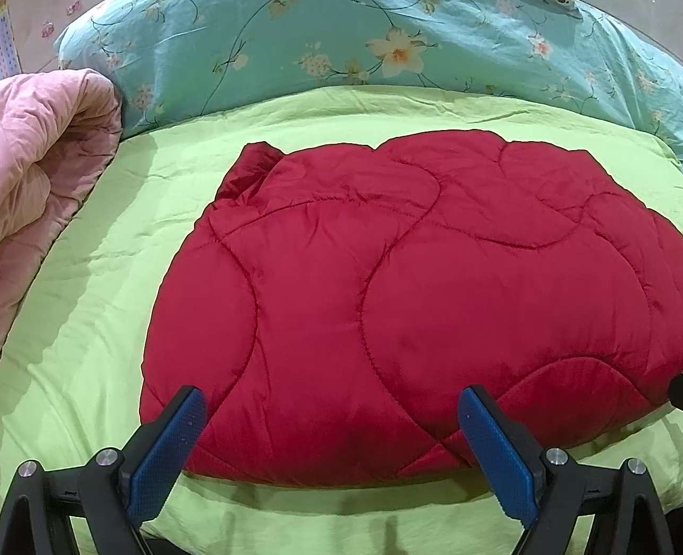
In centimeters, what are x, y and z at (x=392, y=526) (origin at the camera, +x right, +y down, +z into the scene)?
(3.4, 15.7, 16.1)

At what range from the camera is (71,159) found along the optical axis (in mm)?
437

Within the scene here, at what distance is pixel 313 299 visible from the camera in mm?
172

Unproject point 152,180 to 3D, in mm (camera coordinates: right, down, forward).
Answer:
(-311, -165, 459)

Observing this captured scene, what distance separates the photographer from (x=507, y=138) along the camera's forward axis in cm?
49.0

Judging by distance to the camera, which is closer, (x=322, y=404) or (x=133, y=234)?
(x=322, y=404)

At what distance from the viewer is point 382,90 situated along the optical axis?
1.757ft

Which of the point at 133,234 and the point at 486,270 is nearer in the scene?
the point at 486,270

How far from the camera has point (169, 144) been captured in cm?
51.3

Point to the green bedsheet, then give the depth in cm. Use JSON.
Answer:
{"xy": [84, 289], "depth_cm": 31.7}

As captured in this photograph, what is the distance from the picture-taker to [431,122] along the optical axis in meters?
0.526

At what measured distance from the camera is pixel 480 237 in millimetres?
188

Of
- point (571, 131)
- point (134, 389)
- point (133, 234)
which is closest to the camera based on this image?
point (134, 389)

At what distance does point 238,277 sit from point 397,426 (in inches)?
4.95

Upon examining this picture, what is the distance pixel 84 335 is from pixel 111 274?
0.294ft

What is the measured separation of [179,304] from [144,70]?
0.568 m

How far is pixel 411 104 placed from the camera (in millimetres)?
537

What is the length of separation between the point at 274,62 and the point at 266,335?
54.1 cm
